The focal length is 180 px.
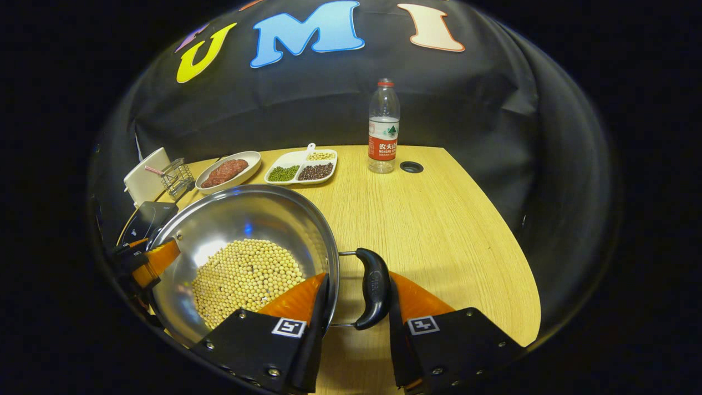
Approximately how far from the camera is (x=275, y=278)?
0.569 feet

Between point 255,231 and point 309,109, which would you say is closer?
point 255,231

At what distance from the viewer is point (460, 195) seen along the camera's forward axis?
0.295 meters

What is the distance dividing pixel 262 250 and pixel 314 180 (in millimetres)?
183

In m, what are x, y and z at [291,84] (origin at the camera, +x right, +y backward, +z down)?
(-0.173, -0.399, -0.378)

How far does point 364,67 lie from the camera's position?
0.359 meters

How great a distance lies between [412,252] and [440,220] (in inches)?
3.24

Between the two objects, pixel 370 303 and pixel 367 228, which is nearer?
pixel 370 303

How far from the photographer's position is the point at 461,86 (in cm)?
34.1

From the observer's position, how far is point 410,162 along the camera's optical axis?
403 mm

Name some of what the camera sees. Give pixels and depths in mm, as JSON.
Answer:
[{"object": "pot", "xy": [245, 219], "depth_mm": 227}, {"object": "bottle", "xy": [383, 127], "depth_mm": 307}]

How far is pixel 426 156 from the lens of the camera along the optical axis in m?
0.434

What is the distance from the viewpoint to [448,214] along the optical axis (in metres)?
0.258

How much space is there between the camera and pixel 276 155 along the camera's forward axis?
19.97 inches

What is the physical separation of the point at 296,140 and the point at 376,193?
1.171 feet

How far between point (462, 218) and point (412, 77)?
426mm

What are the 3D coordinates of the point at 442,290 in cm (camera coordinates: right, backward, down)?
(10.4, -15.7, 12.0)

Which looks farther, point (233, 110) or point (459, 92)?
point (233, 110)
